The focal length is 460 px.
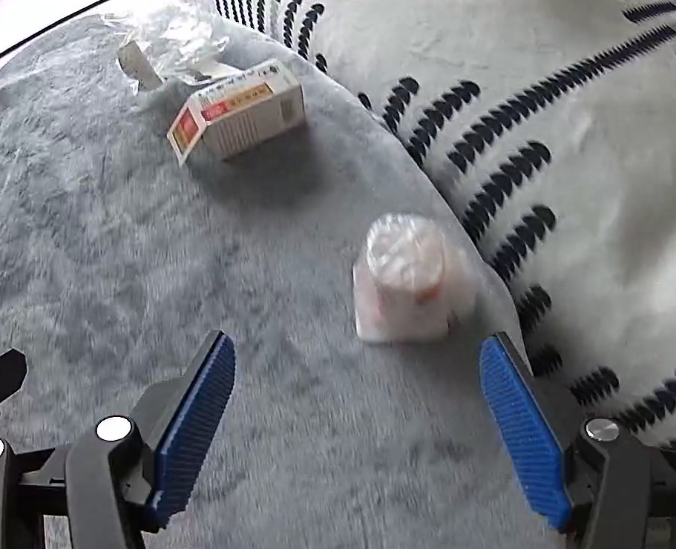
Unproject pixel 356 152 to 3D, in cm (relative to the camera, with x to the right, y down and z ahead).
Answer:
(1.6, -10.5, 38.3)

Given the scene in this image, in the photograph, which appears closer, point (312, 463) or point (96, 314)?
point (312, 463)

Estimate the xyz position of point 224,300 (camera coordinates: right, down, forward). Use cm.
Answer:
(-8.2, 1.9, 32.4)

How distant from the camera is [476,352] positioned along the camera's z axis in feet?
0.972

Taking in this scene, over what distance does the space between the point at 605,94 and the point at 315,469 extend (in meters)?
0.430

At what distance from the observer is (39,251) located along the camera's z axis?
1.150 feet

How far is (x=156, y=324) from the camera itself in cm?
31.6

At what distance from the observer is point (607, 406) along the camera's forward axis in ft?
1.119

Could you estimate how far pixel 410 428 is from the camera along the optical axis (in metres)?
0.276

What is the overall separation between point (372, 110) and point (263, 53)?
0.459 ft

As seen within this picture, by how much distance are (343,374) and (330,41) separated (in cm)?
39.3

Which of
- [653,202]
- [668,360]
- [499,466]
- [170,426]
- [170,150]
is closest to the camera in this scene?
[170,426]

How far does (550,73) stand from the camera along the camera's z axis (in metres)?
0.395

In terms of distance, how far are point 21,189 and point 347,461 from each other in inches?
15.87

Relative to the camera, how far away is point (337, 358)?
11.83 inches

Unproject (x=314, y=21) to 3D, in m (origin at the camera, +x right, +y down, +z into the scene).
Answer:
(-0.032, -0.314, 0.507)

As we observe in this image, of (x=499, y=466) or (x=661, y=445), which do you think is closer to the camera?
(x=499, y=466)

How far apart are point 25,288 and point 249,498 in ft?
0.850

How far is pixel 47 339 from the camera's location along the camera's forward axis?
31.1 cm

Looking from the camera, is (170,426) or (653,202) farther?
(653,202)

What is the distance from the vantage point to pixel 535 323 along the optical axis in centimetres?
39.0

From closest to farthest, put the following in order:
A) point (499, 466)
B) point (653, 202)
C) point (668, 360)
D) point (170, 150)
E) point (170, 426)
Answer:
point (170, 426) → point (499, 466) → point (668, 360) → point (653, 202) → point (170, 150)

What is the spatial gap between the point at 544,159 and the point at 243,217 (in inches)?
10.30
